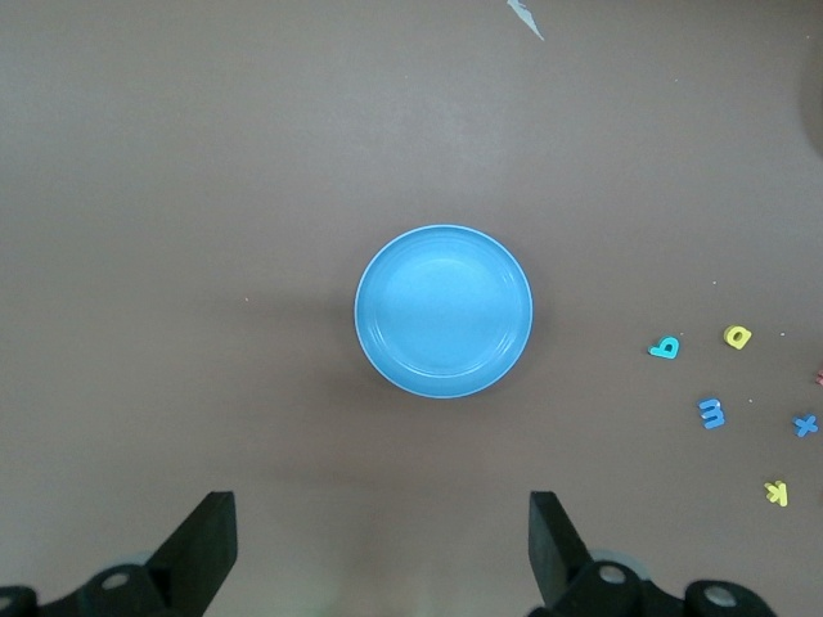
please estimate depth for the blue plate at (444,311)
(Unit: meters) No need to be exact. 0.57
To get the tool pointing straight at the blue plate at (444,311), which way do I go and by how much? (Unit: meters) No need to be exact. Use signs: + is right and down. (+0.04, -0.03)
